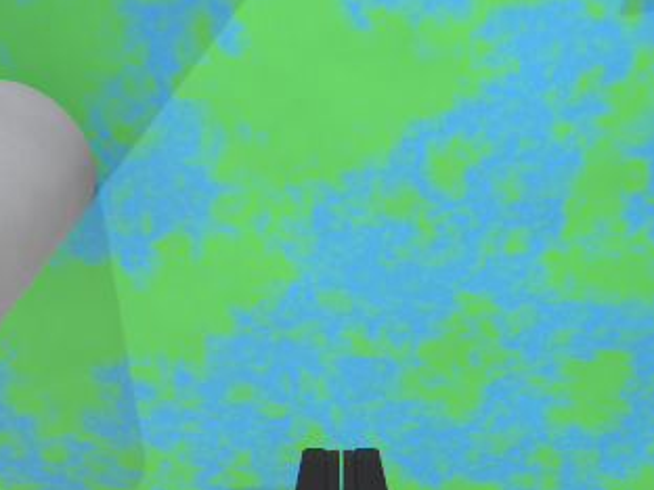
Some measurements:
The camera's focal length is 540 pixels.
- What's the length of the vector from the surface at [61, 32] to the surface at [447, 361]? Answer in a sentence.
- The distance of the surface at [61, 32] from the surface at [447, 361] is about 172 millimetres.
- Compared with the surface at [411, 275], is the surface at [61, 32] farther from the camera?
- No
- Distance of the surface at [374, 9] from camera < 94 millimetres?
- No
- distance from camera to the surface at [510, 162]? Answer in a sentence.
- The camera's distance to the surface at [510, 162] comes out to 178 millimetres.
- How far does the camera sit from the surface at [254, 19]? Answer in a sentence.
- The distance between the lens and the surface at [254, 19] is 162 millimetres.
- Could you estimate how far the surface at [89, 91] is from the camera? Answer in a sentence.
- The distance between the lens and the surface at [89, 91] is 170 millimetres.
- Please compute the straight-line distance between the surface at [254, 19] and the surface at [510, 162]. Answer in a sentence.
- The surface at [254, 19] and the surface at [510, 162] are 91 millimetres apart.
